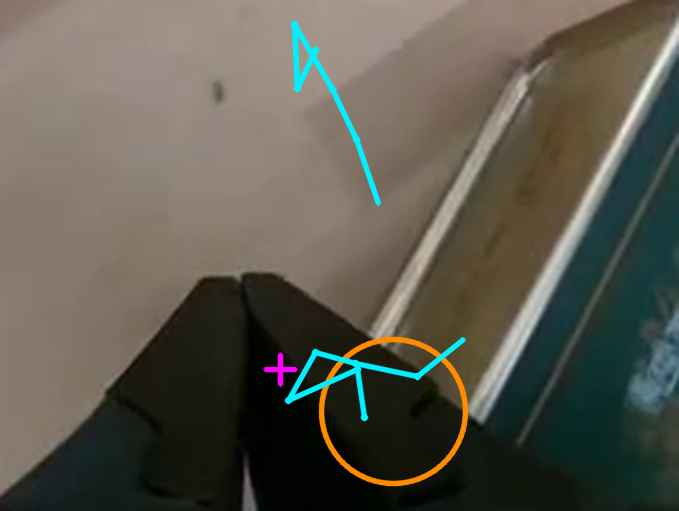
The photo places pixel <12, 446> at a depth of 111 mm.
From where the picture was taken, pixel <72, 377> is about 114 mm away.
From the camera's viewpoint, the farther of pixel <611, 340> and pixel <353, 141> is pixel <353, 141>.
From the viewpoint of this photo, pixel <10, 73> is 112 mm away.
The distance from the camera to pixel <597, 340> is 100 mm.
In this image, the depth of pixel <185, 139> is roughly 119 mm.
